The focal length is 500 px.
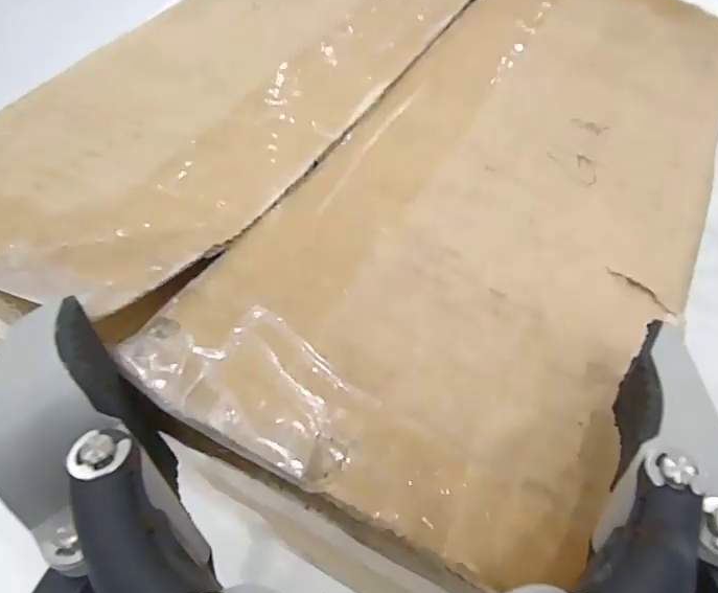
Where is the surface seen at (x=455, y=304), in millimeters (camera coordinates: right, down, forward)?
(26, 2, 133)

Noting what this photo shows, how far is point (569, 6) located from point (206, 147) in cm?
20.3

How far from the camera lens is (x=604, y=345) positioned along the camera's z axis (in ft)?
0.43

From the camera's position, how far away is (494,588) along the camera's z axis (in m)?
0.09

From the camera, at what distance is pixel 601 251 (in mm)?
150

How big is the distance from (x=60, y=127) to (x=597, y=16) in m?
0.25

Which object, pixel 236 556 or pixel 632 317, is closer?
pixel 632 317

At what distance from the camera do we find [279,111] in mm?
174

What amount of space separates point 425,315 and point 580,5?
8.56 inches

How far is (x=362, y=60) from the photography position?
0.646ft

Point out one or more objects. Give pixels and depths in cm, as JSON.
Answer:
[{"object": "box", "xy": [372, 162], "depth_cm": 16.2}]

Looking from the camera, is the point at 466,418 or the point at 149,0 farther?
the point at 149,0

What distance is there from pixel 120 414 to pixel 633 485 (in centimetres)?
8.7

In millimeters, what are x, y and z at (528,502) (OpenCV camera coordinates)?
(36, 44, 104)

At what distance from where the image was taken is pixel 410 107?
182mm

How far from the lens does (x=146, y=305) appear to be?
12.5 centimetres

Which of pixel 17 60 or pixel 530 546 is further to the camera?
pixel 17 60

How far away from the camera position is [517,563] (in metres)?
0.10
